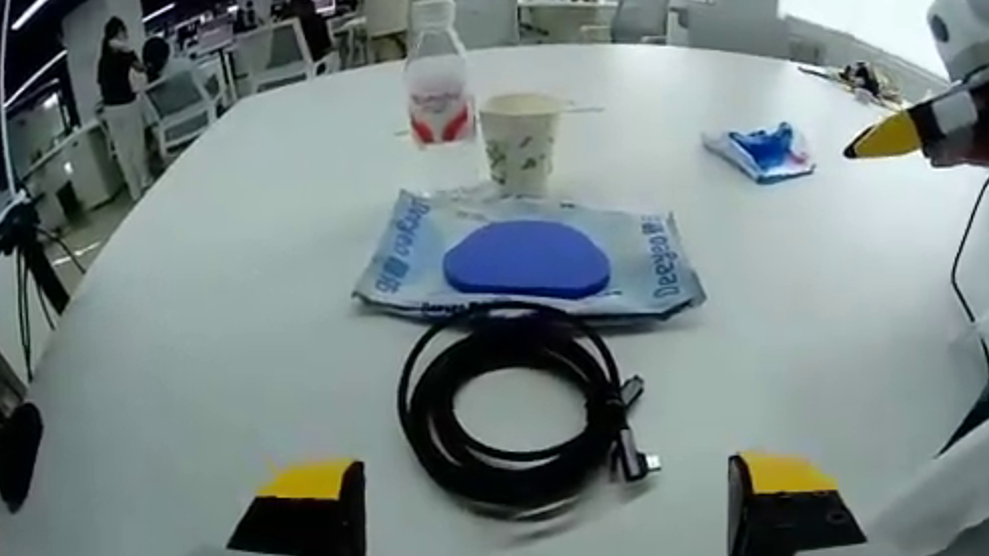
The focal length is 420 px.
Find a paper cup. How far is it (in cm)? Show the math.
Pixel: (518, 145)
Endpoints: (486, 144), (552, 144)
Size in the image = 552 - 486 = 66 px
True size: about 5.5 cm
Distance from the camera = focal length * true size / size in the image = 420 * 5.5 / 66 = 35.0 cm
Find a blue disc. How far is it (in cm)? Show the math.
Pixel: (528, 259)
Endpoints: (448, 252), (608, 262)
Size in the image = sqrt((608 - 448)^2 + (262 - 252)^2) = 160 px
True size: about 10.9 cm
Distance from the camera = focal length * true size / size in the image = 420 * 10.9 / 160 = 28.6 cm
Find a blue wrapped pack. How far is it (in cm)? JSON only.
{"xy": [763, 153], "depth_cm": 44.3}
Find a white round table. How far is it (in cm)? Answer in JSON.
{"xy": [855, 322], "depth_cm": 25.2}
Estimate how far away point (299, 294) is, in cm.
27.3
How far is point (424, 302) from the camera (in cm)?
25.6
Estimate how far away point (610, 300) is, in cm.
25.3
